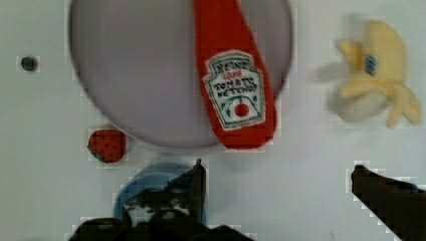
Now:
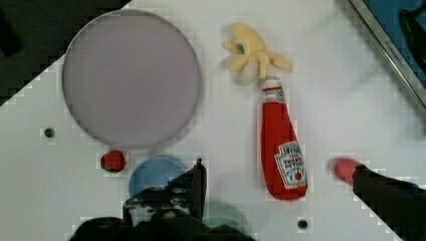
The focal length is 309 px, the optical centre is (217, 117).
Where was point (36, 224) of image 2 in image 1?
out of view
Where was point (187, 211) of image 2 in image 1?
on the gripper
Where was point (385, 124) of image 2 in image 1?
hidden
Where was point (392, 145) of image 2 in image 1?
hidden
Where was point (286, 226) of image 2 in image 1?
out of view
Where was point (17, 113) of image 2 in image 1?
out of view
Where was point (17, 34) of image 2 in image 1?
out of view
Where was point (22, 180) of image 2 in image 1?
out of view
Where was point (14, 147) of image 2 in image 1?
out of view
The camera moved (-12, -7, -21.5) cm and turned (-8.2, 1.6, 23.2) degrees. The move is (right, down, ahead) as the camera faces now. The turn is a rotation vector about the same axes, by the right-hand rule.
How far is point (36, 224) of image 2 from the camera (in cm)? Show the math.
In image 1: out of view, so can't triangulate
Depth ~ 55.2 cm
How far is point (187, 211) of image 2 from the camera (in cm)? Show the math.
In image 1: it moves with the camera, so can't triangulate
Depth ~ 10.8 cm
